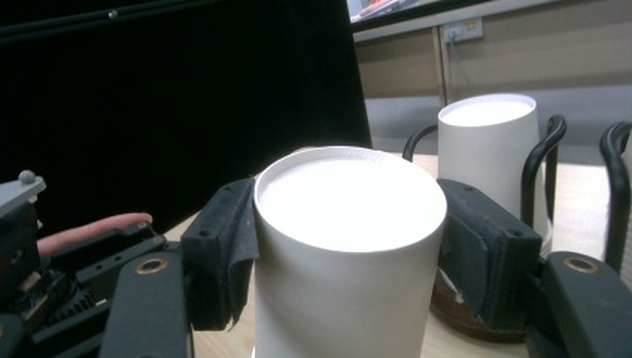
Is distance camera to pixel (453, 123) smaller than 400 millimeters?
yep
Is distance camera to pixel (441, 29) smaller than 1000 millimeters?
nope
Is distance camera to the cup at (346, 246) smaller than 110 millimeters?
yep
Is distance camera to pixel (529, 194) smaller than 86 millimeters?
nope
